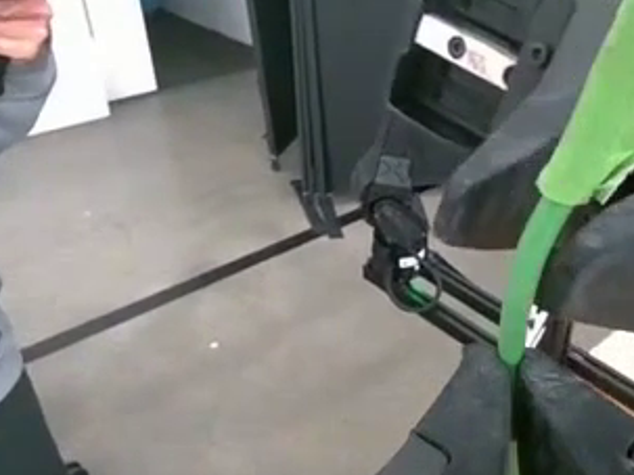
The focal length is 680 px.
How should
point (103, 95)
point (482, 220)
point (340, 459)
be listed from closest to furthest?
point (482, 220), point (340, 459), point (103, 95)

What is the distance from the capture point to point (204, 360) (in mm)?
2066

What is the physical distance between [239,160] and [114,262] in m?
0.853

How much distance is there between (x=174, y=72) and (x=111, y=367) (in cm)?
228.8

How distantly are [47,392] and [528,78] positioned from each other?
205.3 centimetres

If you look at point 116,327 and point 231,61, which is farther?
point 231,61

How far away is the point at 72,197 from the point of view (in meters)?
2.943

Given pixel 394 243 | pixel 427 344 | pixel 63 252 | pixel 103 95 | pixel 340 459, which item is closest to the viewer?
pixel 394 243

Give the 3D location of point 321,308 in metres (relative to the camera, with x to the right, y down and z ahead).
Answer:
(0.024, 0.229, 2.222)

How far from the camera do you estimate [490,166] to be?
0.384 feet

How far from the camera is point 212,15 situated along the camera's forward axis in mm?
4030

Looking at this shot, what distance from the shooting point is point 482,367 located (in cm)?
9.3

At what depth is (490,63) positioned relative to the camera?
18.7 cm

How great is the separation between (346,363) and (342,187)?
0.852 metres

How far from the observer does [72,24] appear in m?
3.438

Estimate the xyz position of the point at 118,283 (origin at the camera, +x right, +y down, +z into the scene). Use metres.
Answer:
(-0.639, 0.155, 2.424)

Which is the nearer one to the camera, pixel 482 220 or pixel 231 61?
pixel 482 220

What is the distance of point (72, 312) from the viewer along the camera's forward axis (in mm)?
2298

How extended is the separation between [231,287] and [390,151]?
1.649m

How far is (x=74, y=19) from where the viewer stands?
343.7cm

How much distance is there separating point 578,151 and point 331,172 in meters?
2.518

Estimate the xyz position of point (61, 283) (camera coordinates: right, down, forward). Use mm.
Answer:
(-821, 155, 2447)

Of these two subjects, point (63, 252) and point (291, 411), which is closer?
point (291, 411)
